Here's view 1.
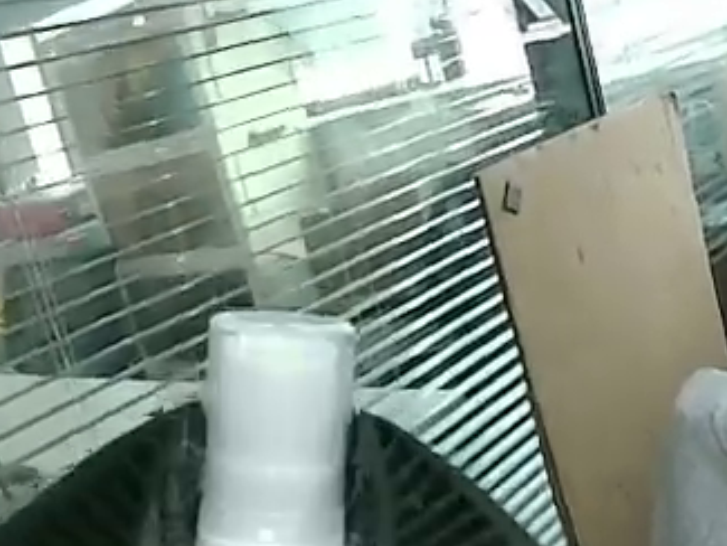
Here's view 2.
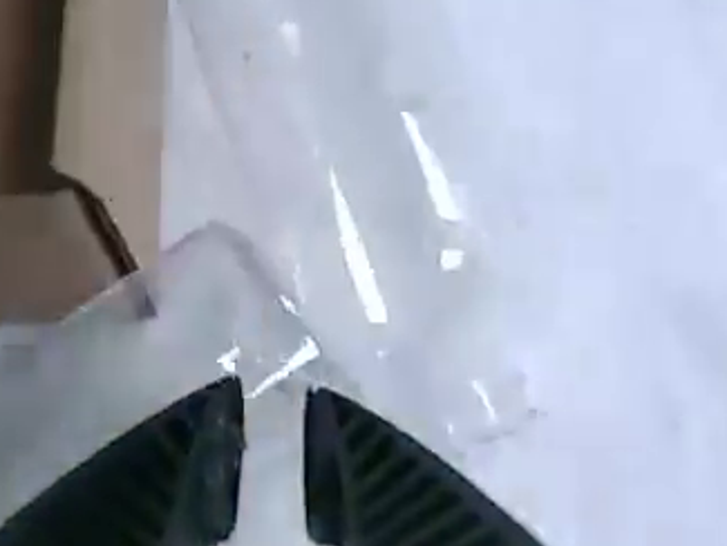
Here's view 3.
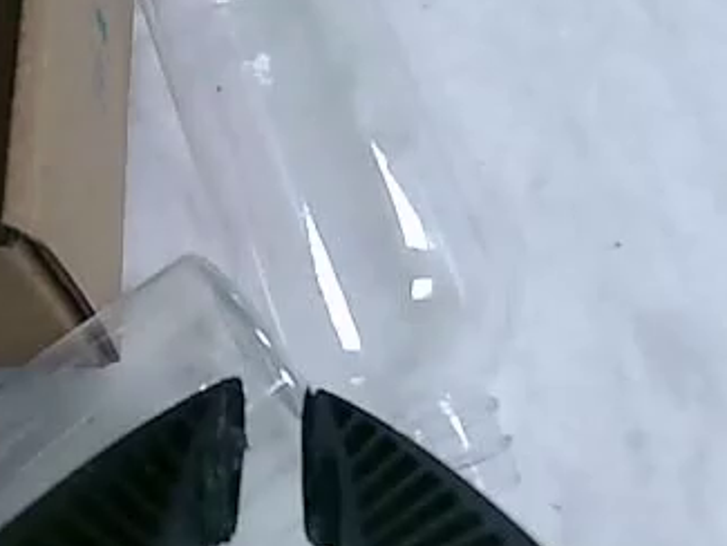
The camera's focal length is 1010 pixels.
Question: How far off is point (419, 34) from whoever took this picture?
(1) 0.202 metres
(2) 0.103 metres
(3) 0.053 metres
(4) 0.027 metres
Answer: 1

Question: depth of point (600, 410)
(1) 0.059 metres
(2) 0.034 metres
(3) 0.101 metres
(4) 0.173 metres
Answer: 4

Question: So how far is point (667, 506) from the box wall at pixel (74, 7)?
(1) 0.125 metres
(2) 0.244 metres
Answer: 1

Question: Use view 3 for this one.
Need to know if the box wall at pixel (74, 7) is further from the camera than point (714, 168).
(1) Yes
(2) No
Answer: 2

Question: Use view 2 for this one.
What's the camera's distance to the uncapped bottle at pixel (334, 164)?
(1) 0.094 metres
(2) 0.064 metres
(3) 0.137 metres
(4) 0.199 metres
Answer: 4

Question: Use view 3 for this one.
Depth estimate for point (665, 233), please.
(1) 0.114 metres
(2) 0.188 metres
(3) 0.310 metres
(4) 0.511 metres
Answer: 2

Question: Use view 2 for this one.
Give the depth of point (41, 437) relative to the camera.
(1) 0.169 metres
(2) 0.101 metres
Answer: 1

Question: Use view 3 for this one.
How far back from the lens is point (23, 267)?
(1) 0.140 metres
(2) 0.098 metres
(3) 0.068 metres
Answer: 1

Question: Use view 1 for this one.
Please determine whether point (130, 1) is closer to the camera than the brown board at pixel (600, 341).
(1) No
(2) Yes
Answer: 2

